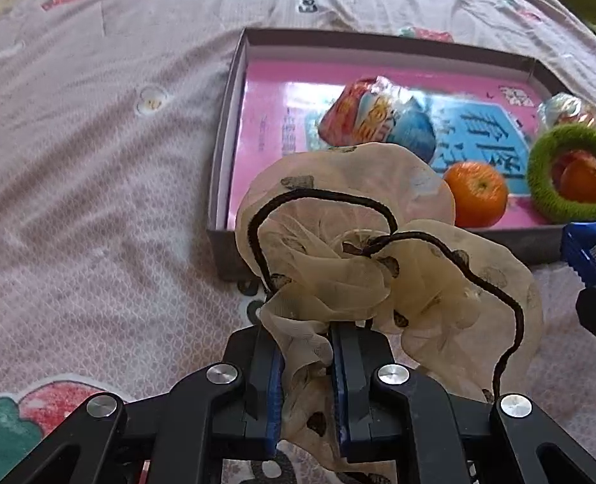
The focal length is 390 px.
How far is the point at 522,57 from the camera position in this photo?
1.049ft

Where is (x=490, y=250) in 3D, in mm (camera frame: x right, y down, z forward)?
(53, 4, 100)

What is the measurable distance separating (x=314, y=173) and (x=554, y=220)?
0.624ft

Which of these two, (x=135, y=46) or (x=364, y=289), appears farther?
(x=135, y=46)

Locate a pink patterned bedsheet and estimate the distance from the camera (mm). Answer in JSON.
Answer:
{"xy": [32, 154], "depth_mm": 223}

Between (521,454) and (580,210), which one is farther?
(580,210)

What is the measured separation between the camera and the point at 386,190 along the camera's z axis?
0.106 m

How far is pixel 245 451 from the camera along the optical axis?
2.78 inches

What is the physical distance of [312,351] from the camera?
0.306ft

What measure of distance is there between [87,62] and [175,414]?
0.348 m

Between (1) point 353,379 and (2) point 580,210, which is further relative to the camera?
(2) point 580,210

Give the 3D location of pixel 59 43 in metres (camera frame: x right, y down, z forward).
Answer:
(-0.256, -0.199, 0.321)

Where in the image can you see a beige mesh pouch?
(370, 263)

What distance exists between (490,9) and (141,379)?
0.617 m

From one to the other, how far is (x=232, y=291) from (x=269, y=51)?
0.228 metres

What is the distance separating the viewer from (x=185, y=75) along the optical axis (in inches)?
11.32

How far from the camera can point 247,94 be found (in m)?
0.284

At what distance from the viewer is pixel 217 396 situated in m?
0.075

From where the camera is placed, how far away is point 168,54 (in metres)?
0.311
